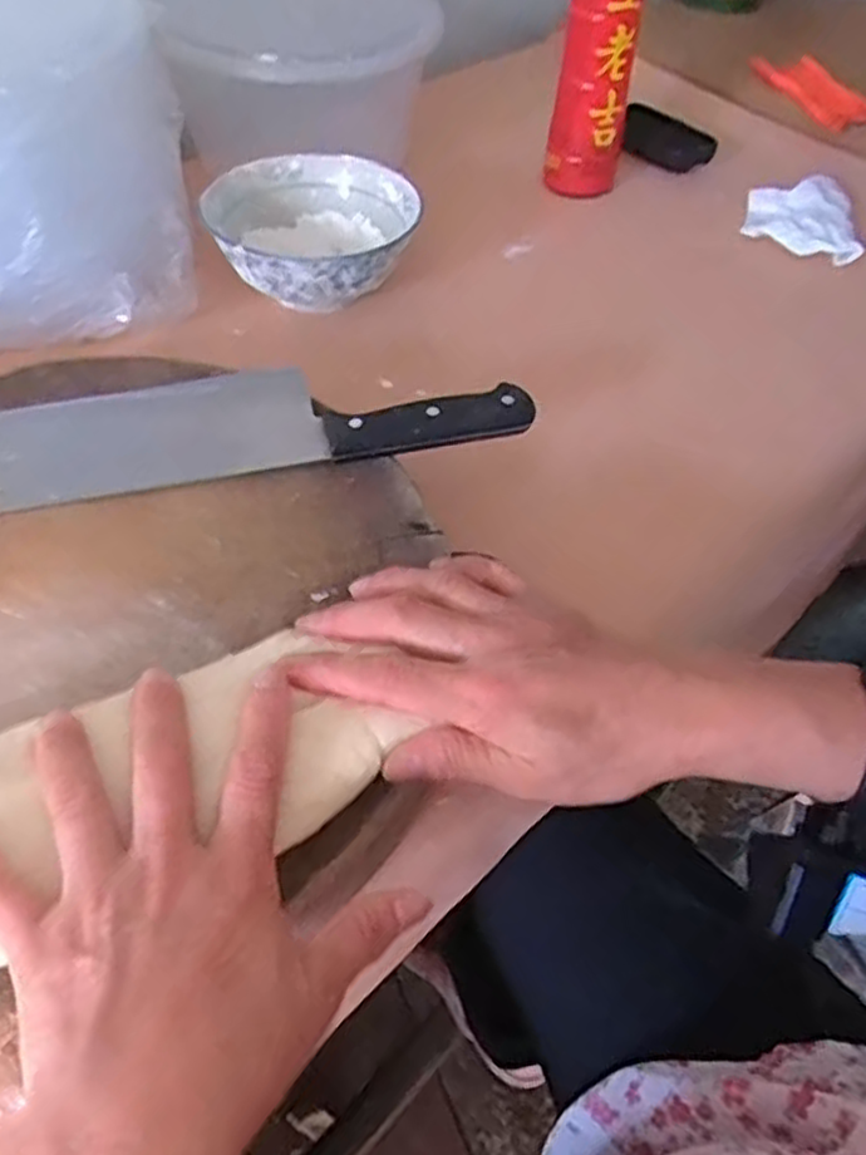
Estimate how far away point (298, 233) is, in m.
0.577
